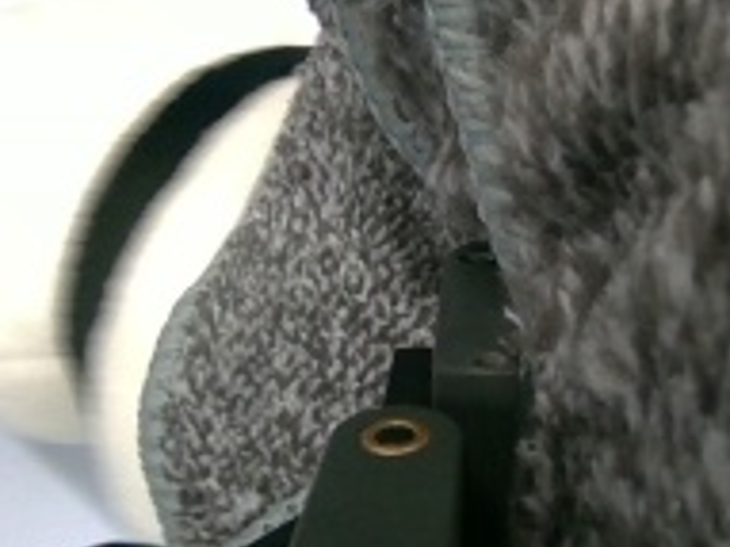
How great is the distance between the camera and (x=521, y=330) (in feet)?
0.266

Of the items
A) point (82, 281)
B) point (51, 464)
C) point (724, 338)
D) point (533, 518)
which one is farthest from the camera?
point (51, 464)

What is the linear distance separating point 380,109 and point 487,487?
4.6 centimetres

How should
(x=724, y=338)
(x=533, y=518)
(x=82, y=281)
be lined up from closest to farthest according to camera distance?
(x=724, y=338) < (x=533, y=518) < (x=82, y=281)

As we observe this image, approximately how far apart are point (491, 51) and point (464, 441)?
37mm

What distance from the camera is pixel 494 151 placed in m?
0.078

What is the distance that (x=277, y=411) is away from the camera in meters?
0.142

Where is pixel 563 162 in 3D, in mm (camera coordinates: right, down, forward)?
(18, -10, 71)

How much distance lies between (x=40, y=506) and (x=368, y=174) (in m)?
0.223

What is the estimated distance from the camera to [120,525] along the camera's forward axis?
0.933 ft

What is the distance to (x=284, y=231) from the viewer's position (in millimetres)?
144

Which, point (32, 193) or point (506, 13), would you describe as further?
point (32, 193)

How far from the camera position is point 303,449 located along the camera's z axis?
13.4 cm

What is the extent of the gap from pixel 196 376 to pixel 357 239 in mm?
52

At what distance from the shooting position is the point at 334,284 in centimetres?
13.3

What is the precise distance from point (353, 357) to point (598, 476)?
0.203 feet

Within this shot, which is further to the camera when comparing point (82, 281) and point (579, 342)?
point (82, 281)

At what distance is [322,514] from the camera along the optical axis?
0.067m

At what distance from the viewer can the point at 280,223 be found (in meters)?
0.146

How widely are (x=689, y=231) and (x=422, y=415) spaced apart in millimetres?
32

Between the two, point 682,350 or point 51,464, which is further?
point 51,464

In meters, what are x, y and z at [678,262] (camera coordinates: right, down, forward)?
(0.024, -0.001, 0.061)

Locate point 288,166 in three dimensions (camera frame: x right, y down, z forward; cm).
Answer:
(-1.2, -1.8, 14.4)
